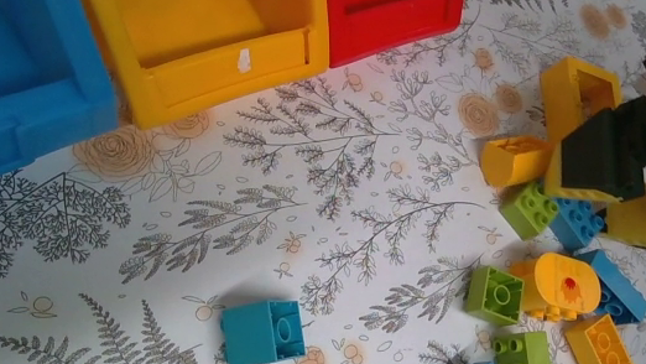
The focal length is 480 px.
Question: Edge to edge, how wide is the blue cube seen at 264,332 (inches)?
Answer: 1.7

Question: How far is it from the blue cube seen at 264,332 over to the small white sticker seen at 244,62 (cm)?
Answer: 14.6

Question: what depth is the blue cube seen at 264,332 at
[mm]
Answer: 242

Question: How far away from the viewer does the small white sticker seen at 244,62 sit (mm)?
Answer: 263

